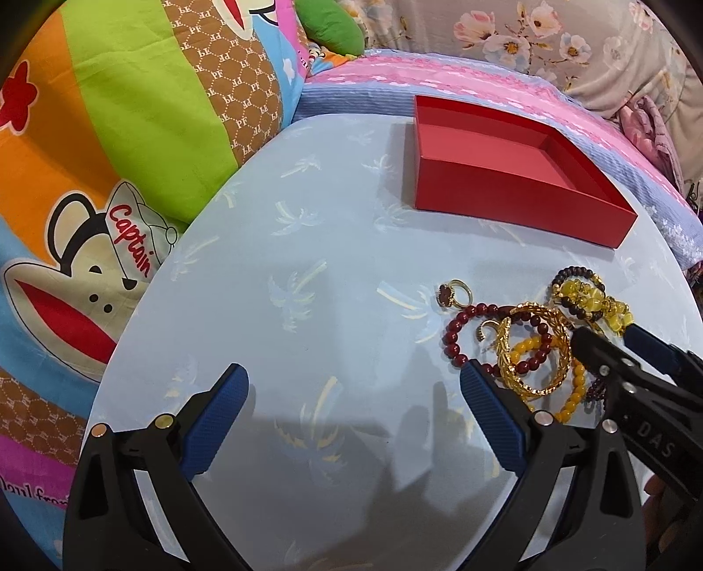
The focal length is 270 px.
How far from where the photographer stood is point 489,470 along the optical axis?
0.100 metres

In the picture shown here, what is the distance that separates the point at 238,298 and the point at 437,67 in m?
0.929

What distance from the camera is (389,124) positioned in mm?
354

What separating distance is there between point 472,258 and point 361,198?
0.358 ft

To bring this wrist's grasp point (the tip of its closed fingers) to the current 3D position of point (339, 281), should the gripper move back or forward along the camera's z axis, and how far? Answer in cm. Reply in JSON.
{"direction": "forward", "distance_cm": 4.5}

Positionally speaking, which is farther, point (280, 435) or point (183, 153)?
point (183, 153)

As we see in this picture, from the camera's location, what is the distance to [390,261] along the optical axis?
0.185 metres

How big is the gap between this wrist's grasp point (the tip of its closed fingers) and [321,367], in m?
0.022

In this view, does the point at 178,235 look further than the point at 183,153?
Yes

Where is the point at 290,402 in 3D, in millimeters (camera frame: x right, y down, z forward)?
(-32, 61, 129)

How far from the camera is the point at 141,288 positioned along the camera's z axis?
0.204 meters

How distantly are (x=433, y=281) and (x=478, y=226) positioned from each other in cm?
7.6

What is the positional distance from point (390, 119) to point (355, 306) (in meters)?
0.349

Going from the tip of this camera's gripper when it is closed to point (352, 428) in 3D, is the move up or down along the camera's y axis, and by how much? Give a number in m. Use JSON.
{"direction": "down", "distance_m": 0.036}

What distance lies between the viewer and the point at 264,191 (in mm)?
246

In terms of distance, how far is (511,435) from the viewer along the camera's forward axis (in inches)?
2.48

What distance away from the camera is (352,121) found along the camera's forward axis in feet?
1.195

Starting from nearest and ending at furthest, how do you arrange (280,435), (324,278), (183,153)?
(280,435)
(324,278)
(183,153)

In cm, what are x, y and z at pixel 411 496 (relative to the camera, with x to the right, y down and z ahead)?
(2.8, 10.0, 9.8)

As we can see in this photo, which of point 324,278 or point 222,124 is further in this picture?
point 222,124

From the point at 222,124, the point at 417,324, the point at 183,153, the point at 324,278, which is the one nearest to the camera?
the point at 417,324

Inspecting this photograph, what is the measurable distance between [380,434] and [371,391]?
0.077 feet

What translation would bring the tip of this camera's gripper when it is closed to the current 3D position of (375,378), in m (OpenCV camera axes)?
(0.013, 0.015, 0.006)

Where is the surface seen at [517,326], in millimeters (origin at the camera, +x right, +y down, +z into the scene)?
(107, 27, 150)

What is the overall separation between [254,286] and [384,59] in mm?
937

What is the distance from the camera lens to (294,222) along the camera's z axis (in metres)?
0.214

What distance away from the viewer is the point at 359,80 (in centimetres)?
43.2
